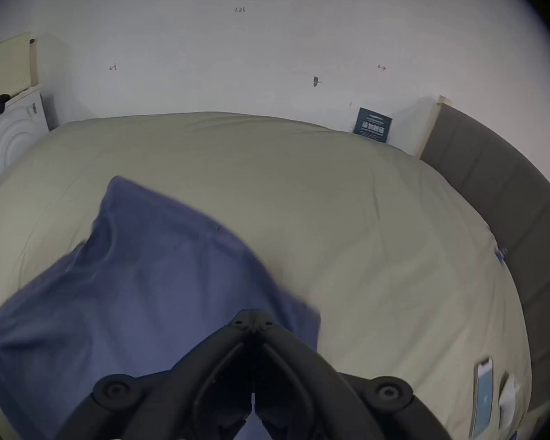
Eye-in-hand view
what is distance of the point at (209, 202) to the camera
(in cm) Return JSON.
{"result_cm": 29.9}
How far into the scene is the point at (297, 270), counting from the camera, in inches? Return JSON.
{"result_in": 9.4}
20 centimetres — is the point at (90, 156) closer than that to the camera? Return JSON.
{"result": false}
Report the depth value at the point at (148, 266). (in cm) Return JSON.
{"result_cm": 19.4}
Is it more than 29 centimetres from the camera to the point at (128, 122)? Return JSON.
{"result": true}
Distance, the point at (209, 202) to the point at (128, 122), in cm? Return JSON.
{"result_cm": 64.4}
